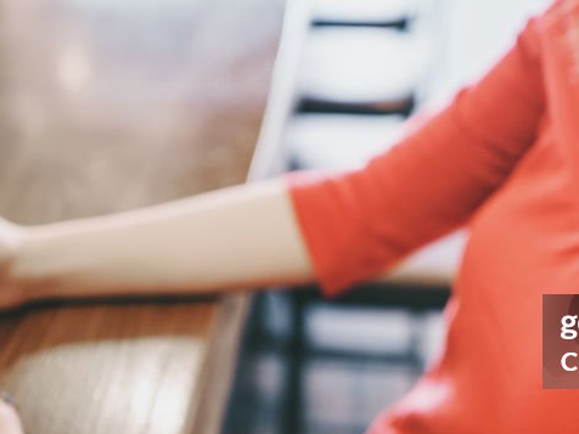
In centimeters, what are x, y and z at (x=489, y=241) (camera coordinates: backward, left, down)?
(-87, -21, 3)

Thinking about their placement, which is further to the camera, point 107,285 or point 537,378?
point 107,285

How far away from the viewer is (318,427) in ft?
7.50

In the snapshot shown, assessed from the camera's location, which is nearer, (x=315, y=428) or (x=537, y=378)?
(x=537, y=378)

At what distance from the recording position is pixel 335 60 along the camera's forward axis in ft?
7.25

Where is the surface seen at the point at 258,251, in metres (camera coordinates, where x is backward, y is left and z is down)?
(-1.05, 0.04, 0.04)

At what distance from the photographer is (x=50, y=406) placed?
0.82 meters

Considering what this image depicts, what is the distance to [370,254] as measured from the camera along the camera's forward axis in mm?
1073

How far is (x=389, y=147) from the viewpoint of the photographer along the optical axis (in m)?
1.07

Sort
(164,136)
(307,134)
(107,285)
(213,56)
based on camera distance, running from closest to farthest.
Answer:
(107,285) < (164,136) < (213,56) < (307,134)

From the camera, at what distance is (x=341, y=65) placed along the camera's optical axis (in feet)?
7.16

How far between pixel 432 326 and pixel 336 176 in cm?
165

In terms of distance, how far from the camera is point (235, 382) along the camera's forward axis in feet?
7.98

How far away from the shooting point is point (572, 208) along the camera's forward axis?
0.81 metres

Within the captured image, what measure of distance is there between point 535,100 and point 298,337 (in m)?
1.30

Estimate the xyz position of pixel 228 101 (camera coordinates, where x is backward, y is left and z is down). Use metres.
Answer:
(-1.39, 0.10, -0.19)

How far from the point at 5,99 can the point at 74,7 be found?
0.43 meters

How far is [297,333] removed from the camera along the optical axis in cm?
217

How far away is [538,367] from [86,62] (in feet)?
3.40

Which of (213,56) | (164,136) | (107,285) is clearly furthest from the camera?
(213,56)

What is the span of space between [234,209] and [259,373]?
151 centimetres

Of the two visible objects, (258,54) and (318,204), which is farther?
(258,54)

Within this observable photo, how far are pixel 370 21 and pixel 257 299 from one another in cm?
82
